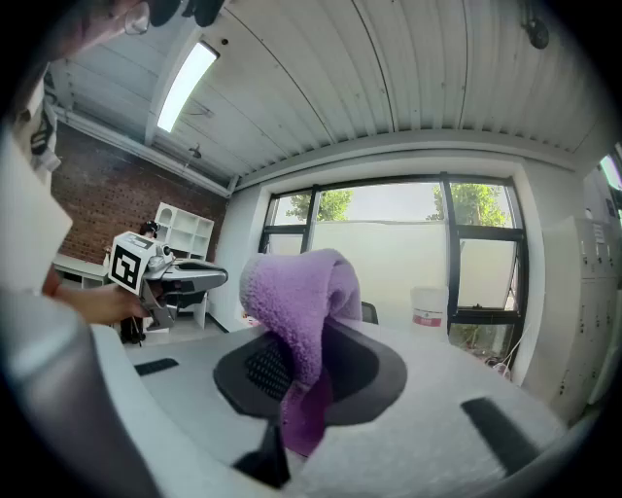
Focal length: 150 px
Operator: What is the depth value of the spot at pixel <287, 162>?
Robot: 202.6 centimeters
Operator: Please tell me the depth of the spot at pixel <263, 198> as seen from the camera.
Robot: 250.7 centimeters
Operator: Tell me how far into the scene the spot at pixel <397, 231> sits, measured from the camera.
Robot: 150.1 centimeters
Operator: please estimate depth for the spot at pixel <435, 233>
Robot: 128.2 centimeters
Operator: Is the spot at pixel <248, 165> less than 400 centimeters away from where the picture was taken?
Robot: yes
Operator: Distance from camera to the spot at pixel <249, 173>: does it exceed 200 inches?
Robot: no
